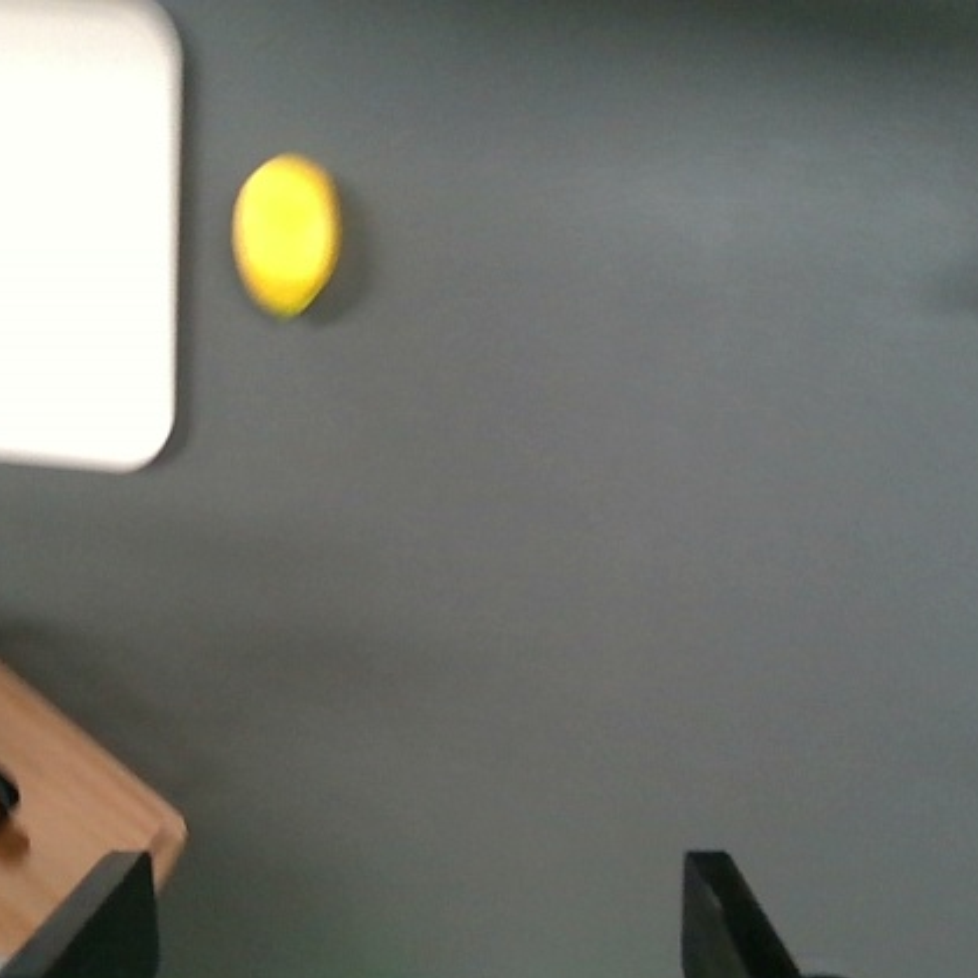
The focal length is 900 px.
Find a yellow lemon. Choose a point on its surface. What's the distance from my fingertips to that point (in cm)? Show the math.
Where the fingertips would meet: pixel (408, 868), depth ≈ 15.5 cm
Yellow lemon: pixel (285, 220), depth ≈ 50.0 cm
Forward = object depth - fingertip depth = 50.0 - 15.5 = 34.5 cm
Right of the fingertips ≈ -9.1 cm
Down from the fingertips ≈ -24.4 cm
Total distance = √(forward² + right² + down²) = √(34.5² + (-9.1)² + (-24.4)²) = 43.2 cm
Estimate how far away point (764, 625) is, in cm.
60.1
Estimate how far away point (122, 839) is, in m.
0.60
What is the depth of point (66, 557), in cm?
60.3
